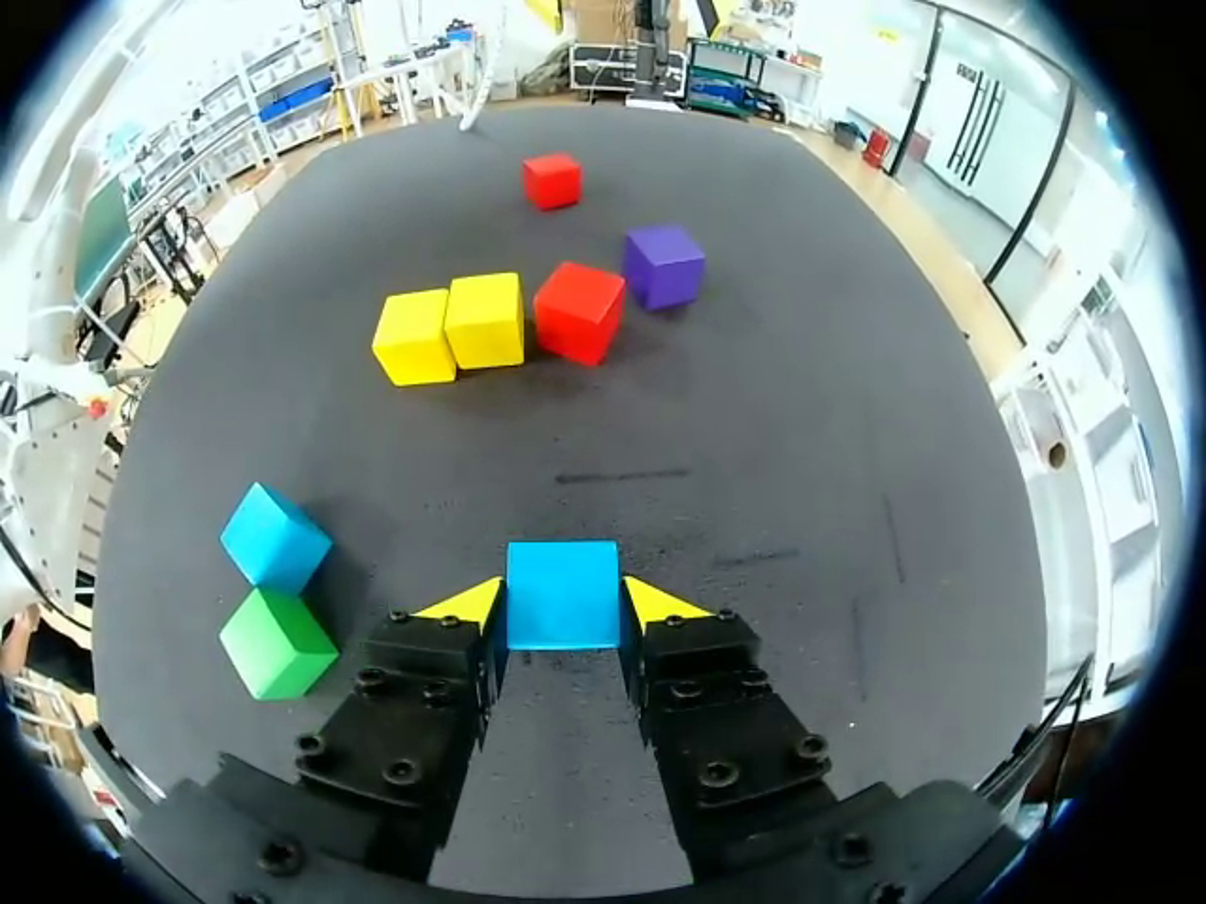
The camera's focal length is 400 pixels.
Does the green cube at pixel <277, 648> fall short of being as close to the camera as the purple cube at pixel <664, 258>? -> no
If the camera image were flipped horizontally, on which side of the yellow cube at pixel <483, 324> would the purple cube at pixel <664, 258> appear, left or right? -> left
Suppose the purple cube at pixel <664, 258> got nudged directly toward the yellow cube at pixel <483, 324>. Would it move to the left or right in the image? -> left
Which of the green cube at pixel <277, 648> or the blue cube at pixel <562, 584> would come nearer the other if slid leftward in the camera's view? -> the blue cube
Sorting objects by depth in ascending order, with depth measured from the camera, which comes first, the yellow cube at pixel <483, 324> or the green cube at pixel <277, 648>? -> the green cube
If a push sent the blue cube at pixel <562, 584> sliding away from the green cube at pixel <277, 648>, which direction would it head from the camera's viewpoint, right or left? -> right
